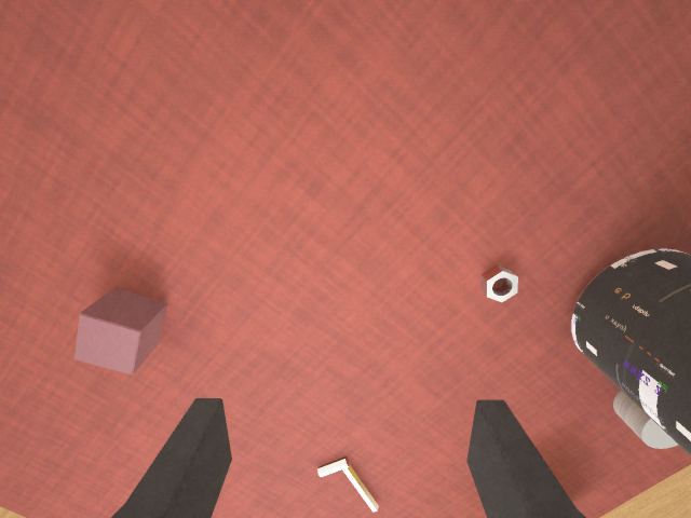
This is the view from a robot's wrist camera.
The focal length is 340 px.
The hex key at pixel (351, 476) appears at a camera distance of 23.3 centimeters.
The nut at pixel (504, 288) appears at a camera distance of 18.4 centimeters.
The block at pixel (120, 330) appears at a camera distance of 16.2 centimeters.
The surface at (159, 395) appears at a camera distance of 21.2 centimeters.
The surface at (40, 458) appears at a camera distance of 23.0 centimeters.
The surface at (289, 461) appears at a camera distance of 23.5 centimeters.
